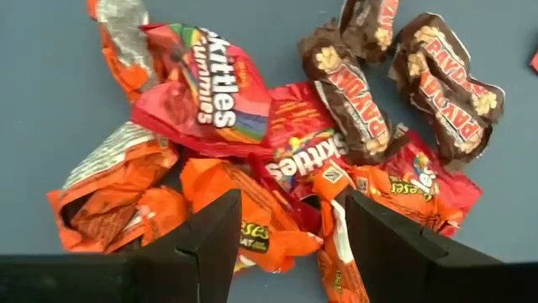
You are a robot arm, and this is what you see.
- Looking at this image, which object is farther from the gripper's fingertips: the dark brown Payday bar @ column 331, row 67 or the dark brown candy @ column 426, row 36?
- The dark brown candy
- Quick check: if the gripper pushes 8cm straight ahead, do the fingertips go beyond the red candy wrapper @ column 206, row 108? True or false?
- True
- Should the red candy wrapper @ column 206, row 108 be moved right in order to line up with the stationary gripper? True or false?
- True
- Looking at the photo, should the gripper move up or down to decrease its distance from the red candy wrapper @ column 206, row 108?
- Up
